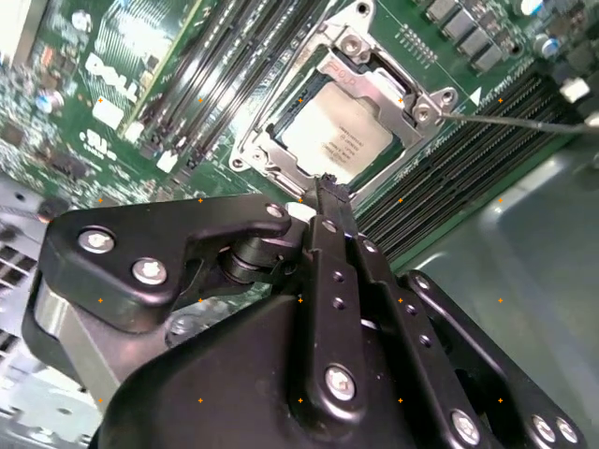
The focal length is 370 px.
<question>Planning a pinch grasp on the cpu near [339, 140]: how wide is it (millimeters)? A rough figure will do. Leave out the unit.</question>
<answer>43</answer>
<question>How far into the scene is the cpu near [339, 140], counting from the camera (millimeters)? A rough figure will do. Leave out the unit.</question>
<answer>181</answer>
